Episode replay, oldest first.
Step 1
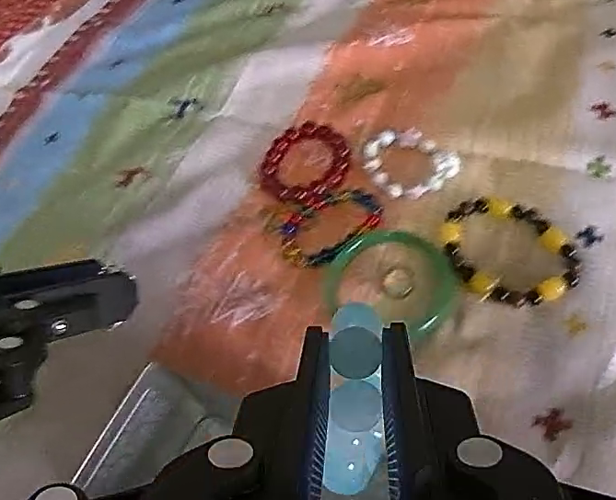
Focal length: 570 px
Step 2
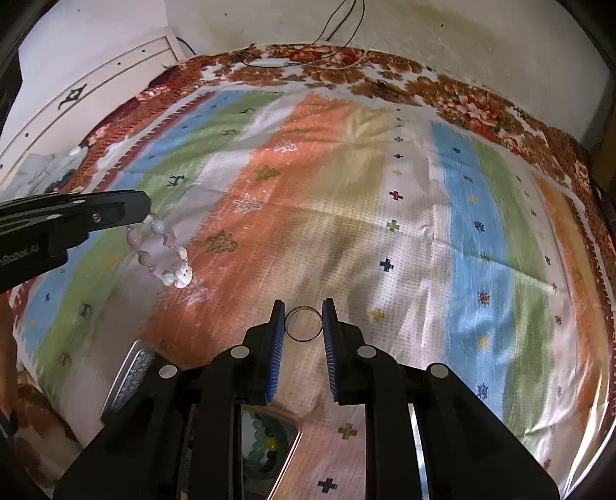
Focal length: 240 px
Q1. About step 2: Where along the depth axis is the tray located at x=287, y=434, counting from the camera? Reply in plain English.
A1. From where the picture was taken, the tray located at x=287, y=434 is about 4.5 in away.

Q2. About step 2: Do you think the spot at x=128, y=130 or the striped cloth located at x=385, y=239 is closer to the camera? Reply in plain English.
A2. Checking the spot at x=128, y=130 against the striped cloth located at x=385, y=239, the one with less depth is the striped cloth located at x=385, y=239.

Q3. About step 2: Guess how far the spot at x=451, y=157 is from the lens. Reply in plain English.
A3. Along the camera's viewing axis, the spot at x=451, y=157 is 15.3 in out.

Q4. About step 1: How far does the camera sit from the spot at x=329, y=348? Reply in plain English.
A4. The spot at x=329, y=348 sits 4.8 in from the camera.

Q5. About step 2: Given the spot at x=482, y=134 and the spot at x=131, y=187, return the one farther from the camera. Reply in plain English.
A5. Of the spot at x=482, y=134 and the spot at x=131, y=187, the more distant from the viewpoint is the spot at x=482, y=134.

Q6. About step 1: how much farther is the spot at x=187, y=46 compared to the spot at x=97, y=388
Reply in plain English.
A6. The extra depth of the spot at x=187, y=46 over the spot at x=97, y=388 is 8.3 in.

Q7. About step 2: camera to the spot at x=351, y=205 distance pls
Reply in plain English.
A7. The spot at x=351, y=205 sits 11.8 in from the camera.

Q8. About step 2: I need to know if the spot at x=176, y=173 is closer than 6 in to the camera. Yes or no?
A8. No

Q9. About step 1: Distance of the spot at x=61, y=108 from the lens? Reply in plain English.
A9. The spot at x=61, y=108 sits 20.8 in from the camera.

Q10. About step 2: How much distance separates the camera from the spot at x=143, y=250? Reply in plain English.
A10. The estimated depth of the spot at x=143, y=250 from the camera is 10.2 in.

